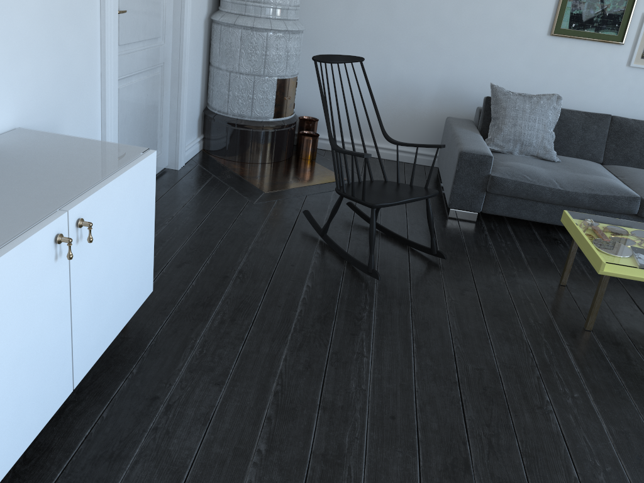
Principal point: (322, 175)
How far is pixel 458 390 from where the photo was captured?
2.13m

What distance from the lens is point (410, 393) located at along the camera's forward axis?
2078 mm

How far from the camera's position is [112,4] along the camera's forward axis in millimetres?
2649

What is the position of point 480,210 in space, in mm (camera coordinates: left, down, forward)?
(-1054, 237, 3691)

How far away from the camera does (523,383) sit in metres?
2.21

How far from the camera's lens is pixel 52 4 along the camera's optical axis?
7.30 feet

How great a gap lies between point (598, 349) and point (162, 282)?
6.60 ft

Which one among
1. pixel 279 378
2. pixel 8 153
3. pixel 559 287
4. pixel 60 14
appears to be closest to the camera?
pixel 279 378

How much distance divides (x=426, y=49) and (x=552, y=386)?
297 centimetres

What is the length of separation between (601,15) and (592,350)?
285 centimetres

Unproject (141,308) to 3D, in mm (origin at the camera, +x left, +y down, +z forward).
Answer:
(771, 567, 2362)

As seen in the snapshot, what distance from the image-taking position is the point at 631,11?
4230mm

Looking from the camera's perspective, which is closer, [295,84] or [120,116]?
[120,116]

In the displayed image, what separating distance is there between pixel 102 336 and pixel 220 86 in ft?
8.57

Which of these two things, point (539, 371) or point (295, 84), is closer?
point (539, 371)

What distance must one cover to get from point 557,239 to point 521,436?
1.96m

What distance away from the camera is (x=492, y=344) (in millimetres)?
2439

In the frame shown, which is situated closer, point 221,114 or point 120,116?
point 120,116

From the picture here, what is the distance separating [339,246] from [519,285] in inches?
39.0

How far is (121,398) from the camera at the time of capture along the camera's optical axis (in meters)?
1.87

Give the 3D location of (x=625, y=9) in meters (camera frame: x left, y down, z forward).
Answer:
(-2.32, -1.27, 4.23)

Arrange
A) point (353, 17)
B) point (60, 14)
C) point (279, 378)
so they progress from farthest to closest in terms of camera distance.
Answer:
point (353, 17)
point (60, 14)
point (279, 378)

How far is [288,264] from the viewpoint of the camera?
9.44ft
